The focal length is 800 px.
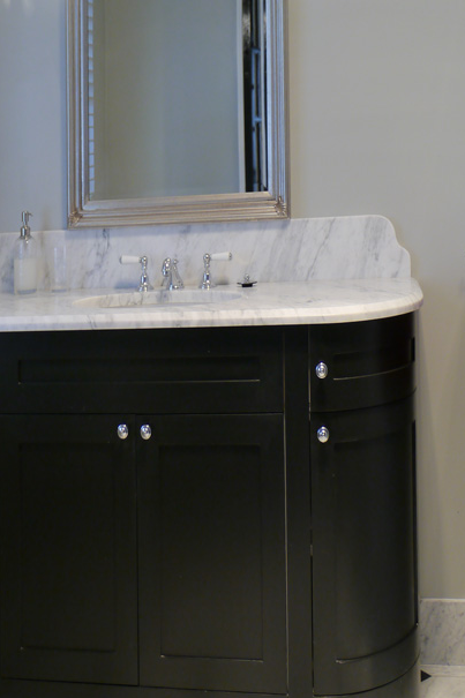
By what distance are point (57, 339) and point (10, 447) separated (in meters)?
0.25

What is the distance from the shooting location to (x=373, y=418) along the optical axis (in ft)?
5.48

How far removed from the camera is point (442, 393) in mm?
2161

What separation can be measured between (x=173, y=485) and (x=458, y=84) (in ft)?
4.13

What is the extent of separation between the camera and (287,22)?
6.88ft

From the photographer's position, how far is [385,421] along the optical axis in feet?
5.54

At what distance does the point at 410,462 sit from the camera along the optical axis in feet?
5.82

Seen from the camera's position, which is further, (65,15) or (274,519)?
(65,15)

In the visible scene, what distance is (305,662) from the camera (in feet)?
5.49

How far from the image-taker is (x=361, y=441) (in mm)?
1661

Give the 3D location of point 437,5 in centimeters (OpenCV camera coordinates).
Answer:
(53, -89, 205)

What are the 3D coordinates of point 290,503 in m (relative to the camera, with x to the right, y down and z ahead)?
(0.12, 0.31, 1.65)

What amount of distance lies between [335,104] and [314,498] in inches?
42.1

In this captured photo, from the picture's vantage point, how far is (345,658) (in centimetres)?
168

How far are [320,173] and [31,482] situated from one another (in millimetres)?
1095

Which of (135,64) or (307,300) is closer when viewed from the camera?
(307,300)

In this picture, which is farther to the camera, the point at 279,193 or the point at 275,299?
the point at 279,193

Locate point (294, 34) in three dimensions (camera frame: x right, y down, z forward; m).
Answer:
(0.17, -0.85, 2.10)

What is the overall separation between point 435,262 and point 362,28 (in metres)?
0.65

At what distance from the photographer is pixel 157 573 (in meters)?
1.69

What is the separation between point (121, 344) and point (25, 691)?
0.78 metres
